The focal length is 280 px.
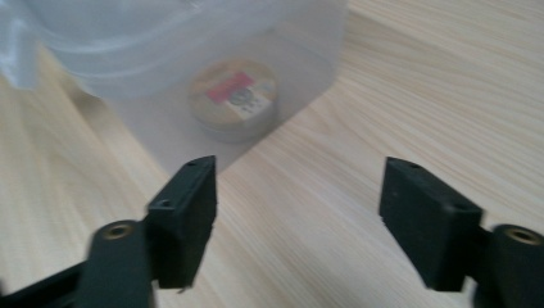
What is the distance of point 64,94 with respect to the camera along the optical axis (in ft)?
0.874

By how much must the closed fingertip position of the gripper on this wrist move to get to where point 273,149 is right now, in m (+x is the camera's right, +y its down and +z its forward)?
(-0.007, -0.010, 0.097)

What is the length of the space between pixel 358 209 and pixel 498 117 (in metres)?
0.138

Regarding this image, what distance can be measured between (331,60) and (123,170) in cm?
18.7

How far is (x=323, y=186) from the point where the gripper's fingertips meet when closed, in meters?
0.082

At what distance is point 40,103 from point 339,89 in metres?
0.279

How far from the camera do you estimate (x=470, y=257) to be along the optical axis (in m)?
0.068

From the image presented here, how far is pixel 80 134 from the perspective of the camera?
23.5 cm

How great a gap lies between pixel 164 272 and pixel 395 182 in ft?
0.239

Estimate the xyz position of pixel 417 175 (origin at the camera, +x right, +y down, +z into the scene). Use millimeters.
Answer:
(44, 6, 84)

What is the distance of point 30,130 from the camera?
243 millimetres

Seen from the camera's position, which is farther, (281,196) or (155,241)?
(281,196)

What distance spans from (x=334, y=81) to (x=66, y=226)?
0.233 meters

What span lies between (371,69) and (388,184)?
0.187 meters

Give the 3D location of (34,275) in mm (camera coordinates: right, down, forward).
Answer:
(-146, 75, 171)

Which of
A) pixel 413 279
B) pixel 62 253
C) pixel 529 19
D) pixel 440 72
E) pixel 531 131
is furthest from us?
pixel 529 19

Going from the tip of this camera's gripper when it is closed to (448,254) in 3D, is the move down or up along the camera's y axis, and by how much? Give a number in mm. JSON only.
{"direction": "down", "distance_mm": 18}

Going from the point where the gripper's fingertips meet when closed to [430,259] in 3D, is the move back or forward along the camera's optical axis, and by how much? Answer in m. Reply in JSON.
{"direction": "back", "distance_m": 0.039}

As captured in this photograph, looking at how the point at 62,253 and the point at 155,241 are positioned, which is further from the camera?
the point at 62,253

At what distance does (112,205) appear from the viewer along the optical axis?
0.636 ft

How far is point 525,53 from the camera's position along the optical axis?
250 millimetres

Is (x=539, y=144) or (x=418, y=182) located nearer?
(x=418, y=182)

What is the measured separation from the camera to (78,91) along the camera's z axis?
0.267 m

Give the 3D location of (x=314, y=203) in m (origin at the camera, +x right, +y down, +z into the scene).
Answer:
(0.028, 0.032, 0.183)

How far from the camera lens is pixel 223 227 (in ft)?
0.586

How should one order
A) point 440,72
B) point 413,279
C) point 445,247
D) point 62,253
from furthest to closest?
point 440,72, point 62,253, point 413,279, point 445,247

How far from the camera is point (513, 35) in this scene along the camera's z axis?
266 mm
